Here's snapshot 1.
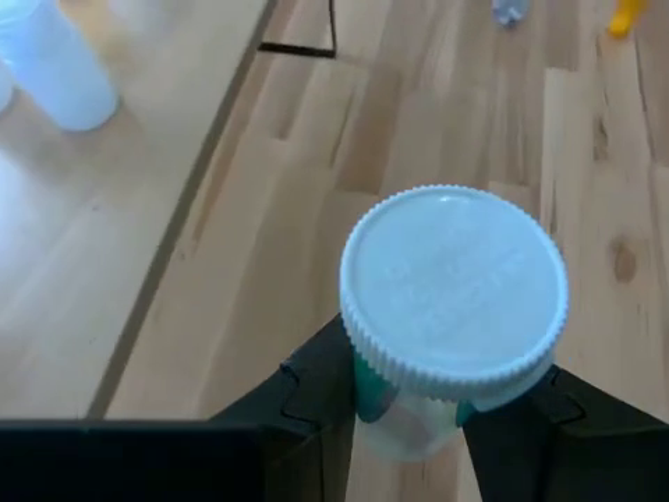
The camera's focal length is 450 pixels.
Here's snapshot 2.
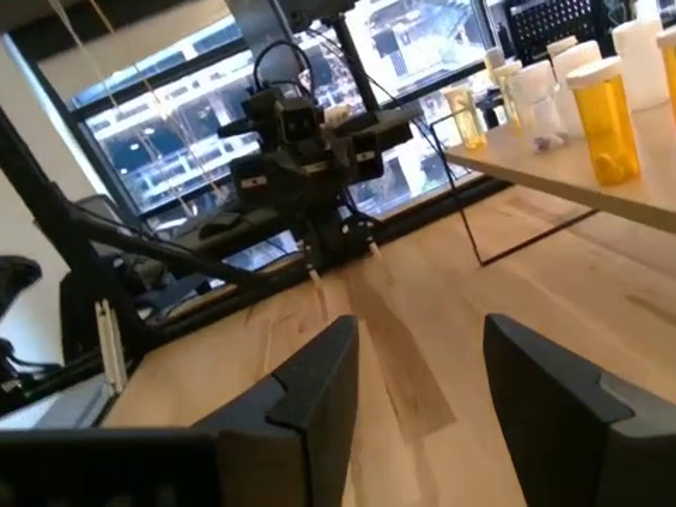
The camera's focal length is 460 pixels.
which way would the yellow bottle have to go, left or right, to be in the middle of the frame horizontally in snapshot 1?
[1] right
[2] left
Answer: 2
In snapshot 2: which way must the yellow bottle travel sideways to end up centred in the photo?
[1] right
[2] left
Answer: 2
